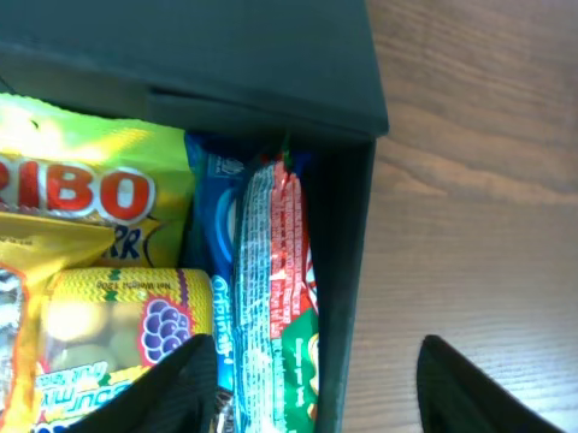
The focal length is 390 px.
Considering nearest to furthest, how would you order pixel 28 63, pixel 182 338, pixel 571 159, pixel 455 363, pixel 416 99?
pixel 455 363
pixel 28 63
pixel 182 338
pixel 416 99
pixel 571 159

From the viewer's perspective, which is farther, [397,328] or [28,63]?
[397,328]

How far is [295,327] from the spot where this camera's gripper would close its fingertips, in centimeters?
4.1

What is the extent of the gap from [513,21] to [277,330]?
0.885ft

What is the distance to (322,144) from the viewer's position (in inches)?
6.22

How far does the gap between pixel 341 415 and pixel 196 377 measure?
0.239 feet

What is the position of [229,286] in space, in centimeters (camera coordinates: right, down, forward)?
(-2.3, 2.8, 15.7)

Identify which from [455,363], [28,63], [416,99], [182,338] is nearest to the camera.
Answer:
[455,363]

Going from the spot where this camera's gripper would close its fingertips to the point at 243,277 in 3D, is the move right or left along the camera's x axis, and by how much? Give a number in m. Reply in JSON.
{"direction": "left", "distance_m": 0.022}

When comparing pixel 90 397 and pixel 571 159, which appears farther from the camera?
pixel 571 159

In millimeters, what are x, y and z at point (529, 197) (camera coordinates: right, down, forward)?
(178, -14, 277)

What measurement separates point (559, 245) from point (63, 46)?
336 mm

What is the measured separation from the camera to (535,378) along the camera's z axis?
29.2 cm

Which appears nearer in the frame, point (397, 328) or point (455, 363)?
point (455, 363)

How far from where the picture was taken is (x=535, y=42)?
0.27 m

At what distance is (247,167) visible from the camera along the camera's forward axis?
16.0 cm

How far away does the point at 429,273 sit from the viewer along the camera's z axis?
0.25 meters

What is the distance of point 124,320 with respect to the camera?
12.1 centimetres

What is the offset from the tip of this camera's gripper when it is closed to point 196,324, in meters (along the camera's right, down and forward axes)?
(-0.036, 0.002, 0.038)

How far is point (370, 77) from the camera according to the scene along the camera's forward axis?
5.57 inches

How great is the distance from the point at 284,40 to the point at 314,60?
0.040 ft

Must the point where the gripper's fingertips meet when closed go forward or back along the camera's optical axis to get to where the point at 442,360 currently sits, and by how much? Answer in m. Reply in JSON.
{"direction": "back", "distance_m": 0.019}

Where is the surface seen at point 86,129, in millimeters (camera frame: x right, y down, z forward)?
(-75, -32, 149)

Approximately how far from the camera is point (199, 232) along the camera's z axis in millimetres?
166

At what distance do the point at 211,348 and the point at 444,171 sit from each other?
0.672 feet

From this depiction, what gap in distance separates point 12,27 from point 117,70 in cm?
2.5

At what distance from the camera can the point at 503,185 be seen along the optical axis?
26.7 cm
